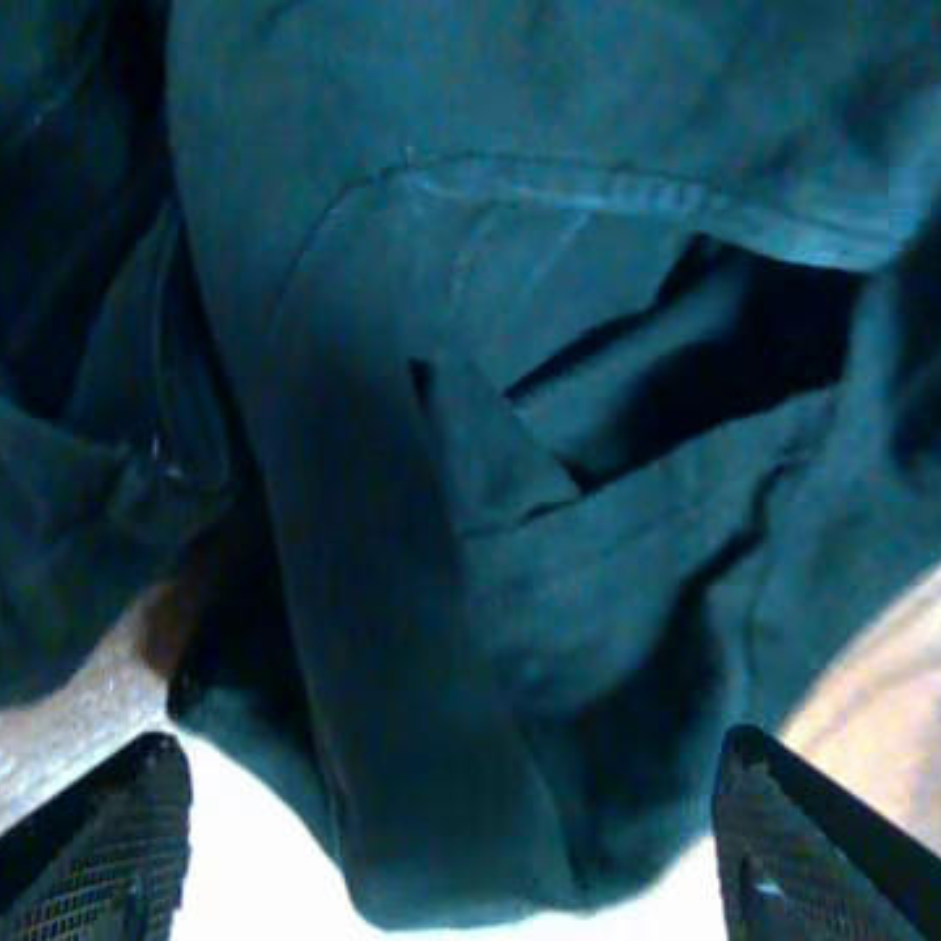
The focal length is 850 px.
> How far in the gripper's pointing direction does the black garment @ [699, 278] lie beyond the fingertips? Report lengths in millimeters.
121 mm
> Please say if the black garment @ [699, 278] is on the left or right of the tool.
Right
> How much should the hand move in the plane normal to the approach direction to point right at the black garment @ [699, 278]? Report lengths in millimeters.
Right by 60 mm, then up by 27 mm
